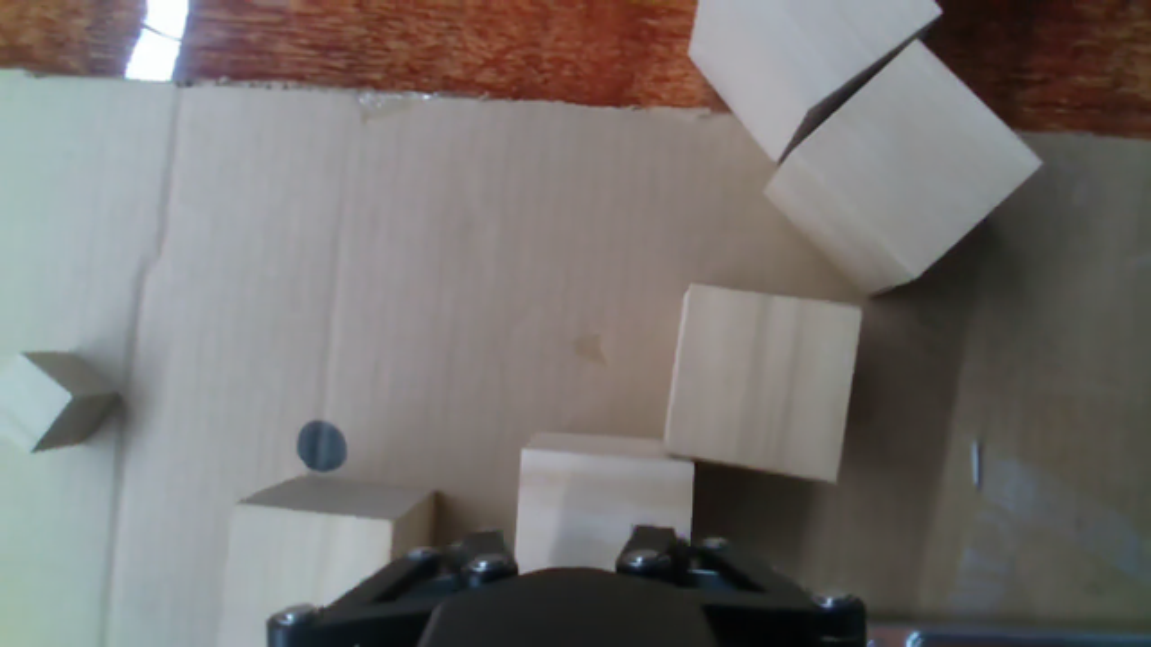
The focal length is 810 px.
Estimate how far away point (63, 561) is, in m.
0.359
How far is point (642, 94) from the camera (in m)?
0.354
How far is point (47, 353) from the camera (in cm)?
34.6
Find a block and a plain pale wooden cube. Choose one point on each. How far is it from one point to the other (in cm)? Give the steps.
Block: at (912, 162), depth ≈ 27.9 cm
Plain pale wooden cube: at (765, 356), depth ≈ 27.9 cm
Offset in the image plane ≈ 8.3 cm
Depth offset = 27.9 − 27.9 = 0.0 cm
Total distance = √(offset in the image plane² + depth offset²) = √(8.3² + 0.0²) = 8.3 cm
